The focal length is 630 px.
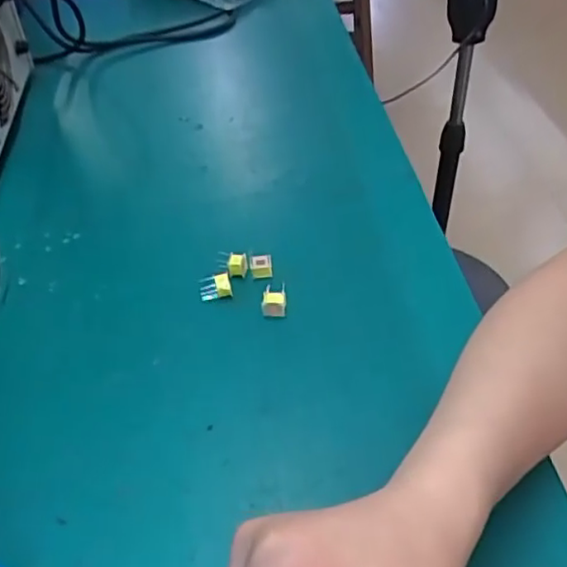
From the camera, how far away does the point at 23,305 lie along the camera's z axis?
47.8 cm

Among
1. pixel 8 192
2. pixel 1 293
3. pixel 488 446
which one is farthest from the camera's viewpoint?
pixel 8 192

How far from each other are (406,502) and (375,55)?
4.833 feet

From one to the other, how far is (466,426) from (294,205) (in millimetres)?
329

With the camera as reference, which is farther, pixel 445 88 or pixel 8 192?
pixel 445 88

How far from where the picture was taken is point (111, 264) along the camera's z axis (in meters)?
0.50

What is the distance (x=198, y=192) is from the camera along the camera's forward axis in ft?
1.88

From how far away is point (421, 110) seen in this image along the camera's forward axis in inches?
43.71

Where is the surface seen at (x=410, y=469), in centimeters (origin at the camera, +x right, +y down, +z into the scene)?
(5.7, 8.4, 28.3)

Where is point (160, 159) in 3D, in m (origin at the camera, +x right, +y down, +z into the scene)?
(-0.122, -0.123, 0.631)

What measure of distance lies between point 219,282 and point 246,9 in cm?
51.9

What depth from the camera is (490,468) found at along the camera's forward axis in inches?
10.92

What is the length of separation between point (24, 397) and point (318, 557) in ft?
0.92

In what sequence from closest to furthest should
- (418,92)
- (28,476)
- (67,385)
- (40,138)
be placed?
(28,476)
(67,385)
(40,138)
(418,92)

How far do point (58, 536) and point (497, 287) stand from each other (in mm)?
1278

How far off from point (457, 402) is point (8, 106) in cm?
55.0

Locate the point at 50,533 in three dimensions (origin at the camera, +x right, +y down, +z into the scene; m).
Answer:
(-0.130, 0.139, 0.347)

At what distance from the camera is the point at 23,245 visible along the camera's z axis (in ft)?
1.75

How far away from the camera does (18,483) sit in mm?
377

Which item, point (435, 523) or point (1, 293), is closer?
point (435, 523)

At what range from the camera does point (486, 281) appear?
146.4 cm

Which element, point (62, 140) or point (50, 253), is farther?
point (62, 140)

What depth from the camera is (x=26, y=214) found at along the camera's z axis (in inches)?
23.41
